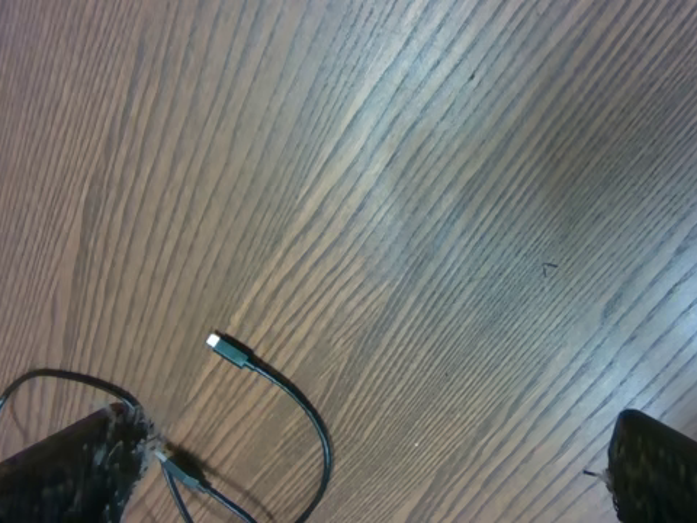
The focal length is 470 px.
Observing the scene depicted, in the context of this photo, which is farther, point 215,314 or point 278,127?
point 215,314

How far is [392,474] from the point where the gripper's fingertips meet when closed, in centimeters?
24.5

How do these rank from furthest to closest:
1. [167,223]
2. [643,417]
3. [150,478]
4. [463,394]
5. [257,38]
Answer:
[150,478] > [167,223] > [463,394] > [257,38] > [643,417]

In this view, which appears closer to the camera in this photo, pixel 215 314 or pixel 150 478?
pixel 215 314

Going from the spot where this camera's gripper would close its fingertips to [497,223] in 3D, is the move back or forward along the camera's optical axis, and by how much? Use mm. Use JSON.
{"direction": "forward", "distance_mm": 146}

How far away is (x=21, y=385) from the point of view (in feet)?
1.286

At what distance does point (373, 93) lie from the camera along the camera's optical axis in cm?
23.8

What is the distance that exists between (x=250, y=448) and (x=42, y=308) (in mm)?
182

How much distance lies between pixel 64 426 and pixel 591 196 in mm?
419

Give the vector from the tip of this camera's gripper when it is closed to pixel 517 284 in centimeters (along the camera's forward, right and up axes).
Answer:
(15.2, 8.4, 2.2)

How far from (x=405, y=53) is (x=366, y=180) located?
0.218 ft

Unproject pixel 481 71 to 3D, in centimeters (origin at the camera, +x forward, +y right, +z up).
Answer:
(22.0, 6.4, 9.1)

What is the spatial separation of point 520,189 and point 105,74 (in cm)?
24.2

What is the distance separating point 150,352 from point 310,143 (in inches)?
7.59

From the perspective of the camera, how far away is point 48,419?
0.396 metres

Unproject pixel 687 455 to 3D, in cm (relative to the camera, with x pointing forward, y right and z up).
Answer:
(6.9, 5.3, -3.0)

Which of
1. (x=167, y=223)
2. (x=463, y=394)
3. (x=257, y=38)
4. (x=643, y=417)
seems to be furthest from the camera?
(x=167, y=223)

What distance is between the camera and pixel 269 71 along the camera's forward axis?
251mm

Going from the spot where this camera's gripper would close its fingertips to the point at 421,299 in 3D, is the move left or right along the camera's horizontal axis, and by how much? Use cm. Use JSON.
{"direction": "right", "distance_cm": 3.5}

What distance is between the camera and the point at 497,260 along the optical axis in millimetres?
246

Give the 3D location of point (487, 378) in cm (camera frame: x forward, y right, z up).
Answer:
(27.0, 8.1, -6.8)

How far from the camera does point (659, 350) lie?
235mm

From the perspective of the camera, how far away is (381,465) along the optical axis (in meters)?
0.314

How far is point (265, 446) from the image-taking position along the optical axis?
0.338 metres

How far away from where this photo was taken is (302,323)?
0.295m

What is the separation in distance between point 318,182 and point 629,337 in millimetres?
187

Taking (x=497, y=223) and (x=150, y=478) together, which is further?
(x=150, y=478)
